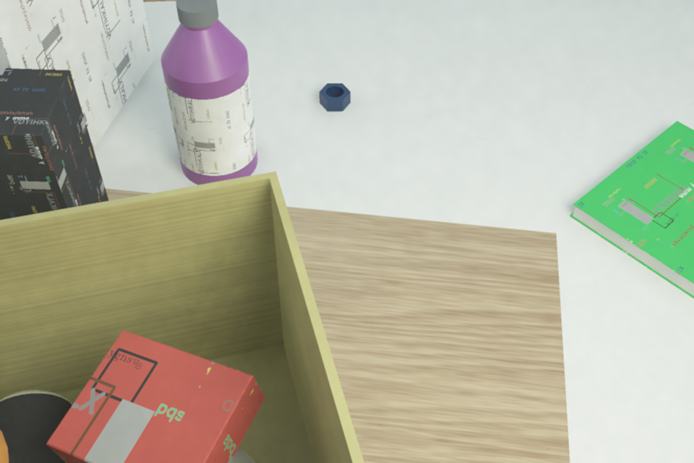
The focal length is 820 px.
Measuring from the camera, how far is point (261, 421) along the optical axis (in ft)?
1.796

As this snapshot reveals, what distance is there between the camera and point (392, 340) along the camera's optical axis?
59.5cm

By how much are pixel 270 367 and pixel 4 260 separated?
198mm

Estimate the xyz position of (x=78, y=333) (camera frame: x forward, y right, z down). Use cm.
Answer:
(52.0, -17.1, 6.5)

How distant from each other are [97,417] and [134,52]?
0.434 meters

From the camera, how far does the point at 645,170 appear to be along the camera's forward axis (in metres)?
0.698

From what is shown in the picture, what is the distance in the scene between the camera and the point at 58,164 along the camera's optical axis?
0.519 metres

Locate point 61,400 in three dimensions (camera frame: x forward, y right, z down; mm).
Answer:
(511, -178, 106)

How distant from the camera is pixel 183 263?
1.632 feet

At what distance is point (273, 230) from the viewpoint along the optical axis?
49.7 cm

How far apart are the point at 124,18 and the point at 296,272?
424 millimetres

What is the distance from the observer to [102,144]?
73.6cm

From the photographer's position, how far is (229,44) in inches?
24.50

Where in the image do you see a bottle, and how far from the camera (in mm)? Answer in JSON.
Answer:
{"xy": [210, 96], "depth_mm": 627}

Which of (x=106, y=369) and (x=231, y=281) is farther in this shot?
(x=231, y=281)

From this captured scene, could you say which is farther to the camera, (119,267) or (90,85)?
(90,85)

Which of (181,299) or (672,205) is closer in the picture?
(181,299)

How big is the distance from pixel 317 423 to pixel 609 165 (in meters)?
0.399
